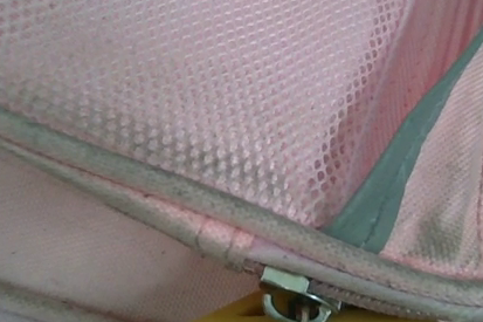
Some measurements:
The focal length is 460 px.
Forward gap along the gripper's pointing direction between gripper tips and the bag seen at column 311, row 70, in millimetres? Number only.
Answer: 13
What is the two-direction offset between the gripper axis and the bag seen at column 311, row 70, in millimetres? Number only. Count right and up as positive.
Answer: (1, 46)
